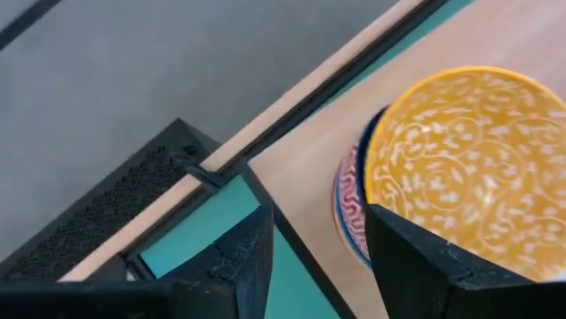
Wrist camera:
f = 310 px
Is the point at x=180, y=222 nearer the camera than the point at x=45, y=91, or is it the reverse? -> point at x=180, y=222
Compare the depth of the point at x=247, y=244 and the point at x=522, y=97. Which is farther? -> point at x=522, y=97
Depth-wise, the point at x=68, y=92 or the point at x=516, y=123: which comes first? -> point at x=516, y=123
